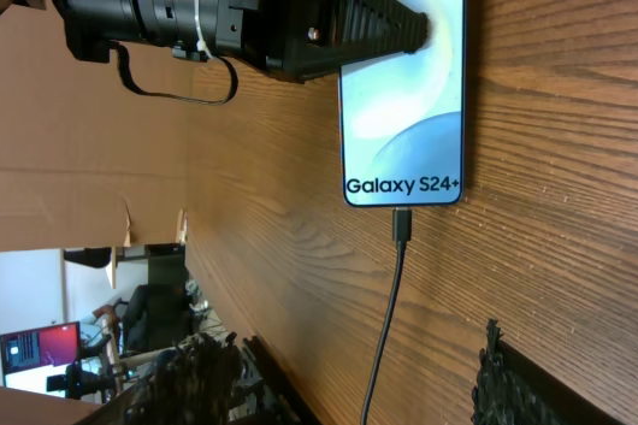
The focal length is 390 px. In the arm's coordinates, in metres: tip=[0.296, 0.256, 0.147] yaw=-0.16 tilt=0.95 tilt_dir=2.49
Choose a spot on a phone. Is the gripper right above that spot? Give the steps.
Phone: at (401, 89)
Spot straight below the gripper: (606, 279)
Error right in the picture ~ -0.093 m
Error up in the picture ~ 0.104 m
Picture right, in the arm's axes = (cos(yaw), sin(yaw)) = (cos(-0.16), sin(-0.16)) = (0.987, -0.159)
Picture up, in the arm's axes = (-sin(yaw), cos(yaw)) = (0.159, 0.987)
Move = error right * picture right + error up * picture up = -0.093 * (0.987, -0.159) + 0.104 * (0.159, 0.987) = (-0.075, 0.117) m
New position = tip + move = (0.296, 0.256) + (-0.075, 0.117) = (0.221, 0.373) m
Distance to move = sqrt((-0.075)**2 + 0.117**2) = 0.139 m
Lined up (within 0.02 m)? 0.139 >= 0.02, so no
